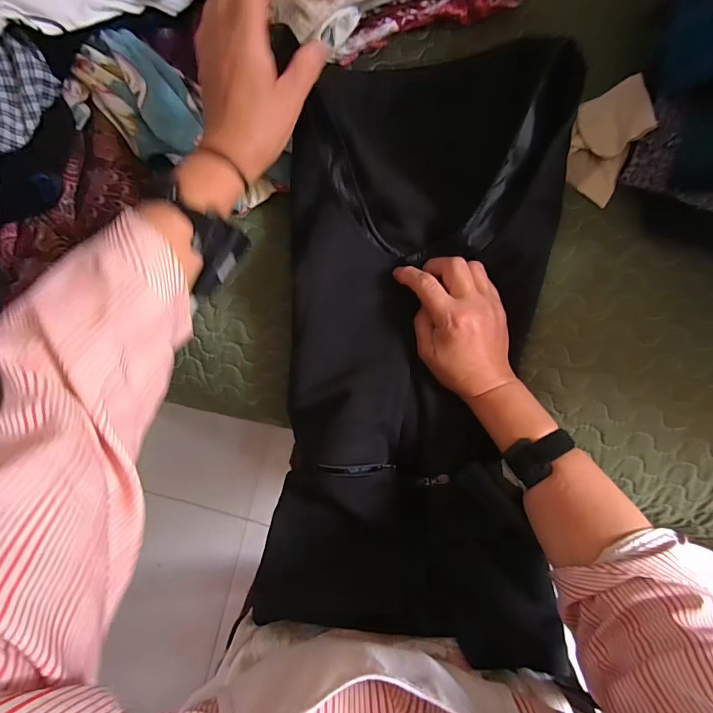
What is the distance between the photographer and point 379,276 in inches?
15.77

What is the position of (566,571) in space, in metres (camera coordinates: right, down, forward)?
(0.157, 0.161, 0.311)

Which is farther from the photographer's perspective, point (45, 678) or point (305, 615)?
point (305, 615)

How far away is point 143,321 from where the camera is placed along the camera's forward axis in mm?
280

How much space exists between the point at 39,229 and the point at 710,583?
1.979 metres

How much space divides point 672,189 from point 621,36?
17.9 cm

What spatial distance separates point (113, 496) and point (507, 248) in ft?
1.236

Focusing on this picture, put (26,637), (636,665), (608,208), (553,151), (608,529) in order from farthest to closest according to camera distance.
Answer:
(608,208)
(553,151)
(608,529)
(636,665)
(26,637)

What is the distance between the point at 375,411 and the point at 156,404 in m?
0.189

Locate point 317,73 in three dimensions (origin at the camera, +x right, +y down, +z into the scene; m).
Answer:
(-0.031, -0.229, 0.337)

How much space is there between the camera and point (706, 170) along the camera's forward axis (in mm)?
339

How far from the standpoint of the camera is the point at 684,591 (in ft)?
0.900

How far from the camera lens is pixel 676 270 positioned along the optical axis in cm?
38.8

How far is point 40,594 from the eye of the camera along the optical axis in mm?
162

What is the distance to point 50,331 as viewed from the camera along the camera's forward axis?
0.239 metres

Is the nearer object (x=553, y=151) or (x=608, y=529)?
(x=608, y=529)

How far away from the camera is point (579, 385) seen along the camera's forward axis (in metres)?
0.401

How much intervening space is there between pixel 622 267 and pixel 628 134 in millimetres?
118

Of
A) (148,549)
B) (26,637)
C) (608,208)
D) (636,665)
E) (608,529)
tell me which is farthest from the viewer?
(148,549)

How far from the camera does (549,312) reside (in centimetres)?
40.6

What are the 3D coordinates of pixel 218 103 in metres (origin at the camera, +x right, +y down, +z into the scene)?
(-0.105, -0.191, 0.314)

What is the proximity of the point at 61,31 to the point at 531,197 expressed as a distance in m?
0.455

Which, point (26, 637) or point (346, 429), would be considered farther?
point (346, 429)
